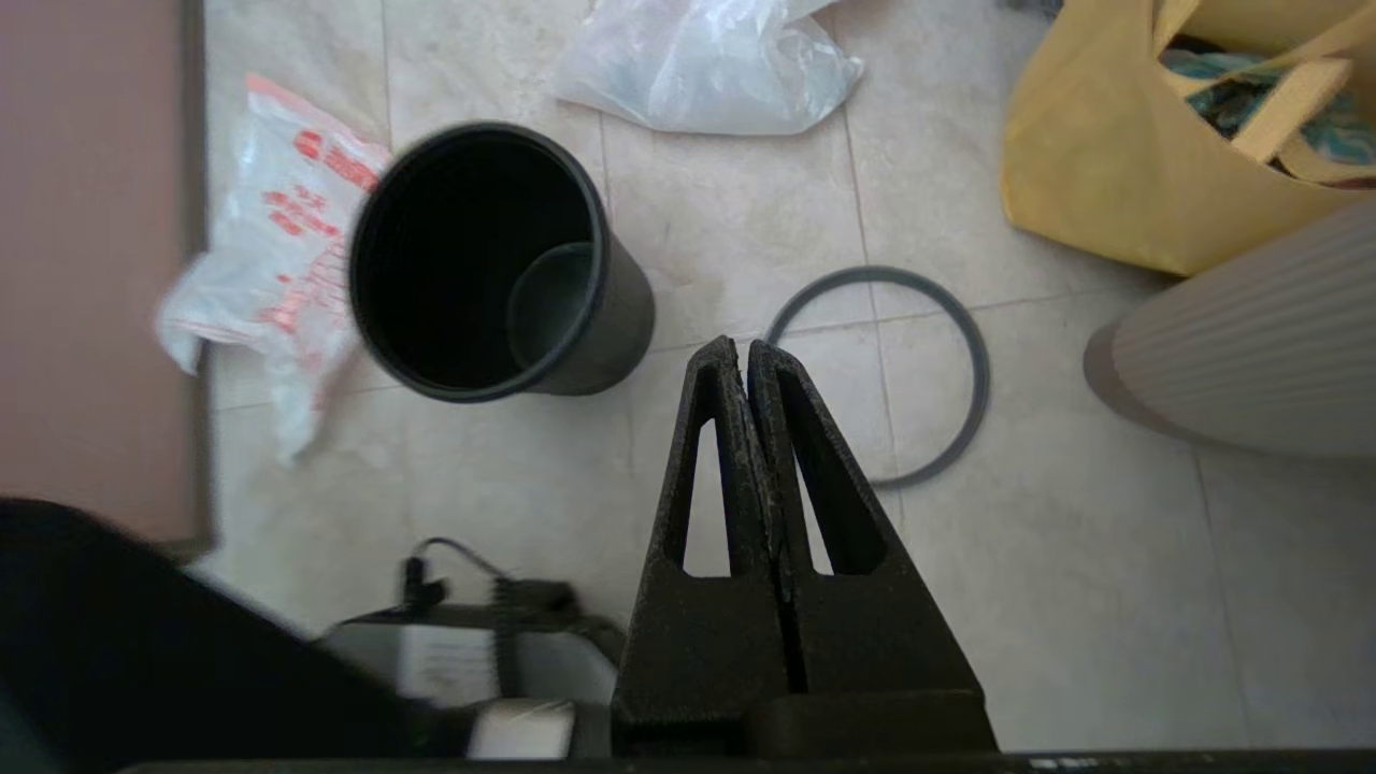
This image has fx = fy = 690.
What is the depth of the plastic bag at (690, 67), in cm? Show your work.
Actual size ≈ 36.1 cm
Edge pixels: (557, 67), (861, 67)
Apparent size = 861 - 557 = 304 px
Distance = focal length * actual size / apparent size = 690 * 36.1 / 304 = 81.9 cm
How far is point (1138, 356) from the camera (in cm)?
61.5
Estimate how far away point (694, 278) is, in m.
0.842
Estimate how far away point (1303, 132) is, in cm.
51.7
